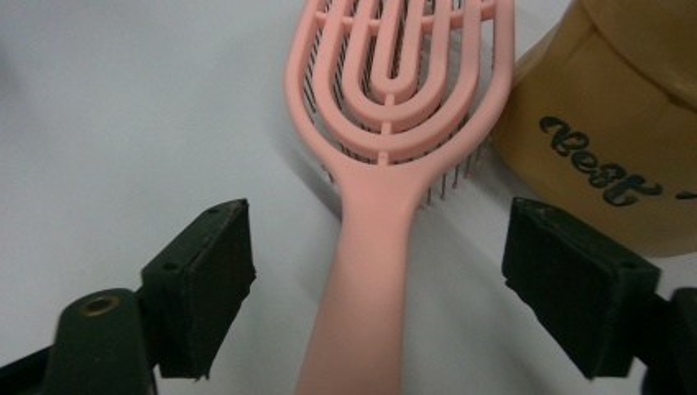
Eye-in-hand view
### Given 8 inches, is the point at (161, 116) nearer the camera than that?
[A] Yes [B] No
A

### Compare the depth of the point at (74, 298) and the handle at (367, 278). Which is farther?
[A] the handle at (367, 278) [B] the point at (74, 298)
B

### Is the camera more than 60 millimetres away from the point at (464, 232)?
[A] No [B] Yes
B

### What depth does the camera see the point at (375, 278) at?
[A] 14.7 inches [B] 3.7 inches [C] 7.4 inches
B

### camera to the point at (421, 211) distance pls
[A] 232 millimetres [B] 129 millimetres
B

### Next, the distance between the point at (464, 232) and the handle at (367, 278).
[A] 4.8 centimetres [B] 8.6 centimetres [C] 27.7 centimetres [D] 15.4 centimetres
A

